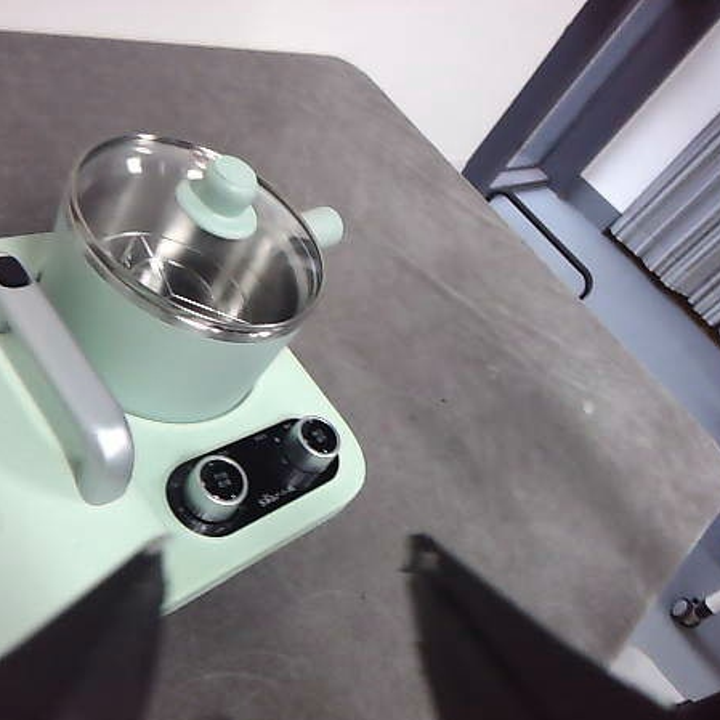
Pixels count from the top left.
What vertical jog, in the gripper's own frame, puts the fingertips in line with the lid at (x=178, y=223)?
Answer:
up 1.3 centimetres
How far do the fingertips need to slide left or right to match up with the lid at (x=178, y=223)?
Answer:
left 6.4 centimetres
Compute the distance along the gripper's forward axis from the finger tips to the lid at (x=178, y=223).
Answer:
31.3 centimetres
